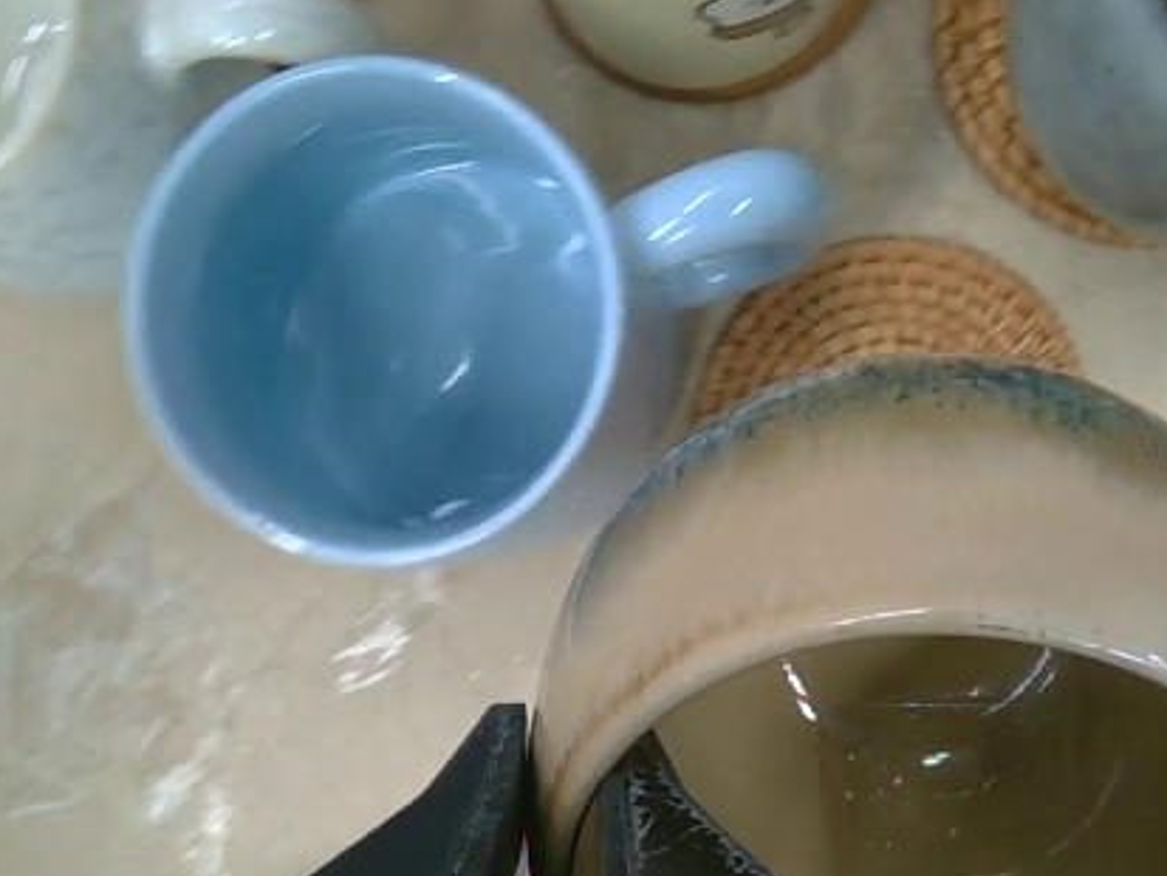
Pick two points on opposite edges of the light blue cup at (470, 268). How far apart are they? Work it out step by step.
True span ≈ 8.4 cm
Edge pixels: (394, 566), (513, 101)
Apparent span = √((513 - 394)² + (566 - 101)²) = 480 px
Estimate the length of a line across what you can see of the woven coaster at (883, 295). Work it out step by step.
True span ≈ 7.9 cm
Edge pixels: (718, 337), (1040, 296)
Apparent span = √((1040 - 718)² + (337 - 296)²) = 325 px
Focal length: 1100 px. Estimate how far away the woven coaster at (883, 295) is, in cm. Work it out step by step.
Depth = focal length × true span / apparent span = 1100 × 7.9 / 325 = 26.7 cm
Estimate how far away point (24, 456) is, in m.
0.302
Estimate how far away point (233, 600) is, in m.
0.300
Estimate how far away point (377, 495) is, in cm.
26.8
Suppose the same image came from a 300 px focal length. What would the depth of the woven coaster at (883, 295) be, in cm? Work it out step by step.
Depth = focal length × true span / apparent span = 300 × 7.9 / 325 = 7.3 cm
